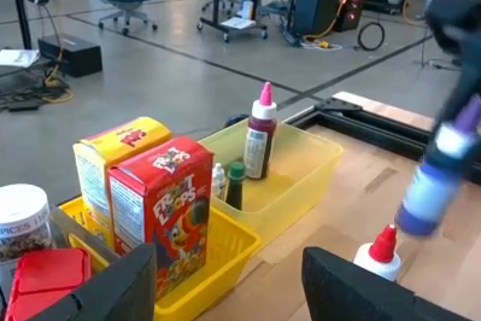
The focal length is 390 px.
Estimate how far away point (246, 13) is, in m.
4.27
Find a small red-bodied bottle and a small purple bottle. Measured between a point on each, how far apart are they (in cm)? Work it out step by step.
Small red-bodied bottle: at (262, 122), depth ≈ 45.4 cm
Small purple bottle: at (436, 184), depth ≈ 30.0 cm
Gap across the image ≈ 13.3 cm
Depth gap = 45.4 - 30.0 = 15.4 cm
Straight-line distance = √(gap across the image² + depth gap²) = √(13.3² + 15.4²) = 20.3 cm
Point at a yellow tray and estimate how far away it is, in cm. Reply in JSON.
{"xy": [233, 241], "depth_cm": 34.0}
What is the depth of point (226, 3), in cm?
466.9
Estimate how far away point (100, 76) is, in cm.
318.7
